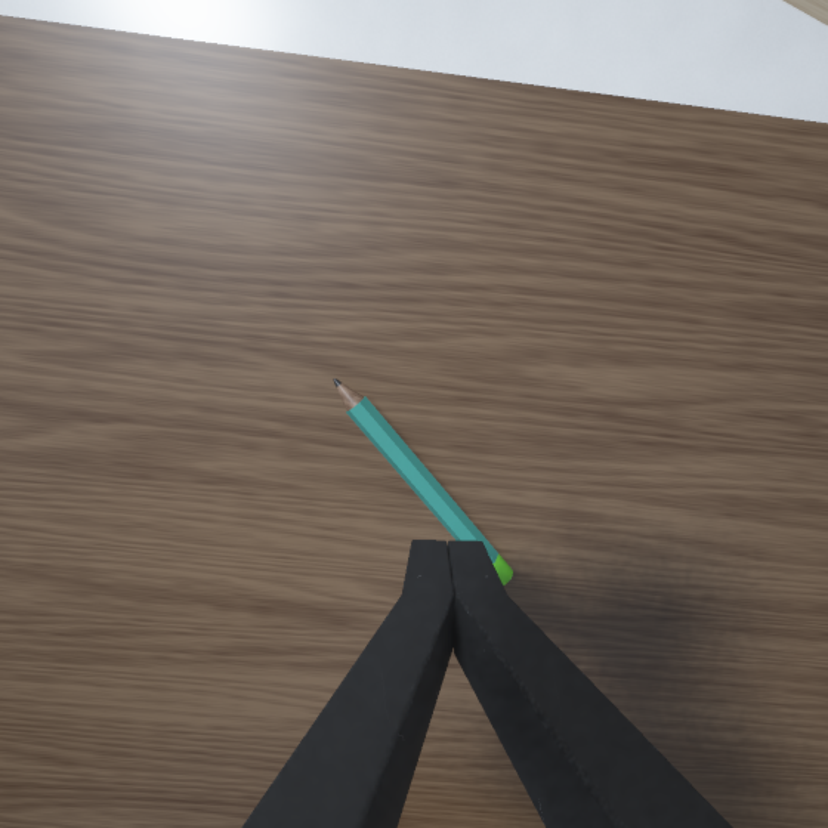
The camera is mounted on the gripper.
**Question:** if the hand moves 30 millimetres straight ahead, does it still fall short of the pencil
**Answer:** yes

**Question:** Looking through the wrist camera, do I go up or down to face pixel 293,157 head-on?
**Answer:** up

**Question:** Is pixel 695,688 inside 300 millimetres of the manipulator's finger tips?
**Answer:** yes

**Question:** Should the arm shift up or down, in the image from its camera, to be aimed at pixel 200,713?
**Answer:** down

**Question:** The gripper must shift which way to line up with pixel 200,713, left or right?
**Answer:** left

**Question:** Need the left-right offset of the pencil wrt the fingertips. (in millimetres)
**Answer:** left by 7

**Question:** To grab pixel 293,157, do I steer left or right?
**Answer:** left

